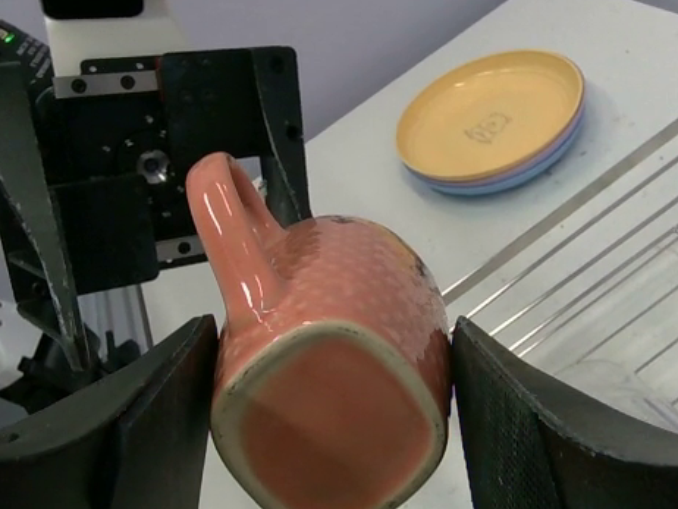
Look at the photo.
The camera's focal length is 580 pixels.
Q: From the camera, how far is the point at <672, 385> (millimeters)?
A: It's about 401 millimeters away.
Q: How far does the camera sit from the point at <160, 236> (millimeters)?
A: Approximately 258 millimeters.
Q: Depth to the point at <617, 13>, please. I need it in millimeters.
A: It's 665 millimeters away.
Q: How far does the point at <407, 285> lie from the point of view of this shot (millimeters)?
A: Around 140 millimeters.
